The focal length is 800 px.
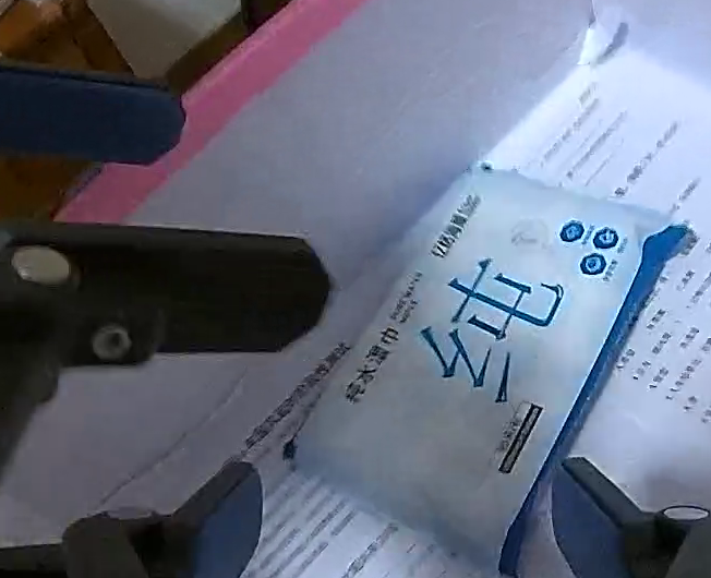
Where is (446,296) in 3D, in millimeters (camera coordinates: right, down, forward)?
(29, 2, 260)

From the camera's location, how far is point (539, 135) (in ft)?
1.00

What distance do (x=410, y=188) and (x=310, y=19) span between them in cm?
8.2

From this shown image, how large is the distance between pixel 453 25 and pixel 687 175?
3.87 inches

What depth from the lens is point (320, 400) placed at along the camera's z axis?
0.26 metres

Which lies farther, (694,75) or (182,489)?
(694,75)

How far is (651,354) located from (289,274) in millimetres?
162

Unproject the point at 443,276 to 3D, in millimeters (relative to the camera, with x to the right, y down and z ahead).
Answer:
(28, -4, 264)

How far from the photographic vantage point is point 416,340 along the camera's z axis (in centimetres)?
25.5

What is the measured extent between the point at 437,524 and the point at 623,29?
202 millimetres

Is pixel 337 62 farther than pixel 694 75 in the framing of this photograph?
No

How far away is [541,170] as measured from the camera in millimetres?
295

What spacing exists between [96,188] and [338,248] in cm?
9.5

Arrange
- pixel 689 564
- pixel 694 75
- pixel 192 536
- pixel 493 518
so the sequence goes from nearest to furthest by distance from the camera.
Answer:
pixel 689 564 → pixel 192 536 → pixel 493 518 → pixel 694 75

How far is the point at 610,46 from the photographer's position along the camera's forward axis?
305mm

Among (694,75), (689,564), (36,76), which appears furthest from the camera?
(694,75)

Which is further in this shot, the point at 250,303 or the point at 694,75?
the point at 694,75

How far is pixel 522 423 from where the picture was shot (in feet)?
0.73

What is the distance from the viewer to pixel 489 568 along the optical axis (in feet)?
0.71

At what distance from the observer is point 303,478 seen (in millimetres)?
257

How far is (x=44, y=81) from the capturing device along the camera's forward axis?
0.479ft

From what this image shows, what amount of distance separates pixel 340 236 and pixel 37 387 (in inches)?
7.61

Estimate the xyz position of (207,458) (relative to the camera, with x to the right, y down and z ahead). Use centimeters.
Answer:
(-5.0, 5.7, 26.9)
